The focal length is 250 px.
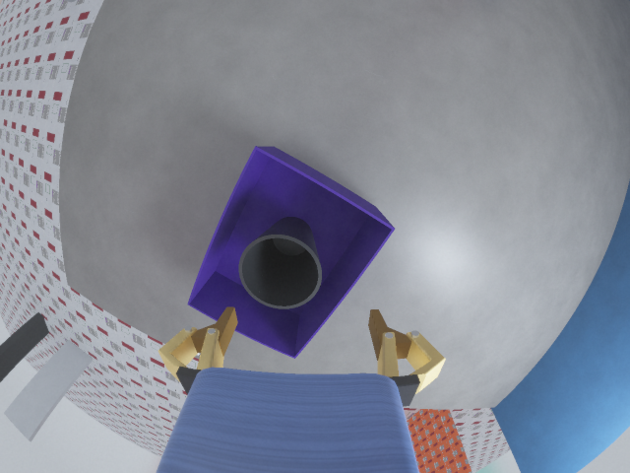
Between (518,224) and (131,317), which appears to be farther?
(131,317)

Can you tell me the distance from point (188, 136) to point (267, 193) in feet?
0.384

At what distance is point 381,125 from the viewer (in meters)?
0.242

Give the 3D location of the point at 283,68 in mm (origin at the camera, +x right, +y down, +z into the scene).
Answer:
(-33, -176, 223)

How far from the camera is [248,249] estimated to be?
19.4cm

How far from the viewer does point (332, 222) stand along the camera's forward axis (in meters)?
0.276

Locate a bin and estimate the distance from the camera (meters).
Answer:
(267, 205), 0.272 meters

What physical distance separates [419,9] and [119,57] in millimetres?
386

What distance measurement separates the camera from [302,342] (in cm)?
25.2

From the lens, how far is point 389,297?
12.25 inches

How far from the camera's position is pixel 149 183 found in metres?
0.268

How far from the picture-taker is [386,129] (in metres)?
0.243

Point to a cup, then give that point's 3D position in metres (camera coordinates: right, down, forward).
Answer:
(282, 265), at (-0.035, 0.031, 0.266)

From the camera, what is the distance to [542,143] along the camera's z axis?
0.756 ft

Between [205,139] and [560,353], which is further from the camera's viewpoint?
[560,353]

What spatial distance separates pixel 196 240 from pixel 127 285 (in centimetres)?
17.2

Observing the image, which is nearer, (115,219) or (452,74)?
(452,74)

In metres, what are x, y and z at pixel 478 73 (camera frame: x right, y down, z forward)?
(0.194, -0.193, 0.211)

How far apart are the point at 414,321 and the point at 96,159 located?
0.516m
